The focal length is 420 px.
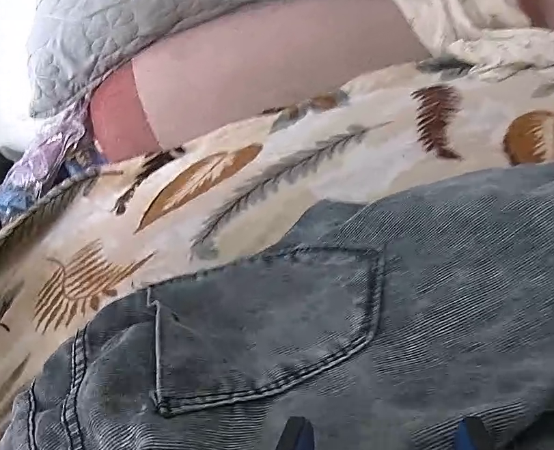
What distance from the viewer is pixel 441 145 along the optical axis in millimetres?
386

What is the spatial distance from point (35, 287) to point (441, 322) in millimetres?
459

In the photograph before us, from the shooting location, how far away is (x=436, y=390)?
0.440 feet

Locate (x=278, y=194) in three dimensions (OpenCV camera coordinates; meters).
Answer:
(0.001, -0.028, 0.396)

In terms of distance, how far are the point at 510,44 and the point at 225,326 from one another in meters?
0.579

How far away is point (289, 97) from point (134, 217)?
28.4 centimetres

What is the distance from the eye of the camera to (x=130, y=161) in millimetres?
595

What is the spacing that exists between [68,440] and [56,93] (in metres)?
0.584

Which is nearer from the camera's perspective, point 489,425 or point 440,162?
point 489,425

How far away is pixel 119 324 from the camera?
21.0cm

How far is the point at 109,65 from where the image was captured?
0.595 m

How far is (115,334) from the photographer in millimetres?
202

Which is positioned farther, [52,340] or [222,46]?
[222,46]

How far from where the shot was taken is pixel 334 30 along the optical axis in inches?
23.47

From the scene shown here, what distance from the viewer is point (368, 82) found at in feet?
1.930

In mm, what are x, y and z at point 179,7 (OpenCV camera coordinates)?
(-162, -329, 560)

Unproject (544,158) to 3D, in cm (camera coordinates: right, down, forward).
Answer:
(23.3, -7.2, 32.1)

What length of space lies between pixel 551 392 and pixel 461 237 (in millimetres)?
91

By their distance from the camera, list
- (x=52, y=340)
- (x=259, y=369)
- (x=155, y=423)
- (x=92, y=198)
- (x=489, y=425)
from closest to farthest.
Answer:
(x=489, y=425), (x=155, y=423), (x=259, y=369), (x=52, y=340), (x=92, y=198)

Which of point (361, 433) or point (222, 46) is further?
point (222, 46)

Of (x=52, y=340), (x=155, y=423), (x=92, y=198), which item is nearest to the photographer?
(x=155, y=423)

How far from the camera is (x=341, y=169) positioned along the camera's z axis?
0.398 metres

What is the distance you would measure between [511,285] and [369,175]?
22.4 cm
